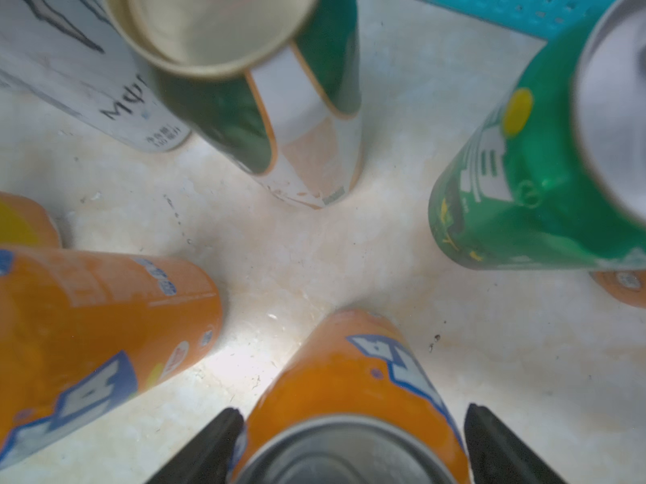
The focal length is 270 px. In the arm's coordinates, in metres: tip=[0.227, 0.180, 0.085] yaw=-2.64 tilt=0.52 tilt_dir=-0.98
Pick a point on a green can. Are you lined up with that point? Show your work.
Green can: at (539, 167)
Where the gripper would land: (362, 353)
Offset right in the picture ~ 0.044 m
Offset up in the picture ~ 0.068 m
Picture right, in the arm's axes = (cos(yaw), sin(yaw)) = (cos(-2.64), sin(-2.64)) = (-0.877, -0.481)
Picture up, in the arm's axes = (-sin(yaw), cos(yaw)) = (0.481, -0.877)
Move = offset right * picture right + offset up * picture up = 0.044 * (-0.877, -0.481) + 0.068 * (0.481, -0.877) = (-0.006, -0.081) m
New position = tip + move = (0.227, 0.180) + (-0.006, -0.081) = (0.221, 0.099) m
Distance to move = sqrt((-0.006)**2 + (-0.081)**2) = 0.081 m
Lined up (within 0.02 m)? 0.081 >= 0.02, so no
